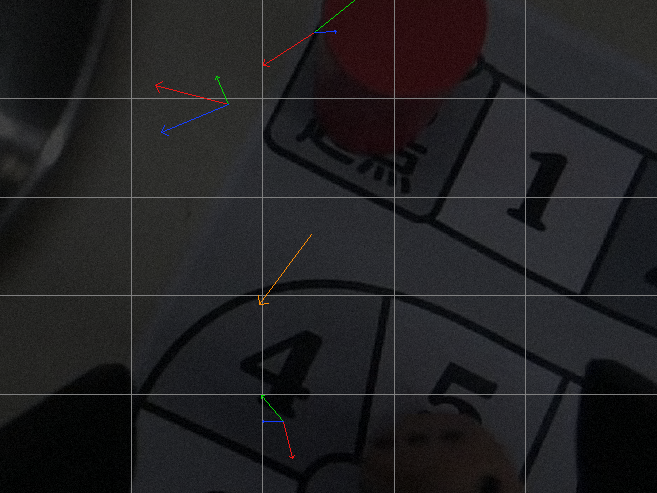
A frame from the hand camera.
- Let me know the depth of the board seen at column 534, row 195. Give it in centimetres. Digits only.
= 19.6
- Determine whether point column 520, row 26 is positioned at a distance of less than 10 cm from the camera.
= No
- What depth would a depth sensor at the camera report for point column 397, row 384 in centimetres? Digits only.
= 18.9
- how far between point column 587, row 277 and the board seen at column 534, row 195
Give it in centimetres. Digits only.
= 2.7
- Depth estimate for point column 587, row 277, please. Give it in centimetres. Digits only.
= 19.5
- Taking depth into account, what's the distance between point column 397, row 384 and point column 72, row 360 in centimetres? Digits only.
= 8.6
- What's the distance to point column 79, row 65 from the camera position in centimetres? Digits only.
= 17.6
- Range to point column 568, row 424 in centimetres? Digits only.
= 19.1
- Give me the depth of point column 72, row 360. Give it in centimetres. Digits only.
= 18.4
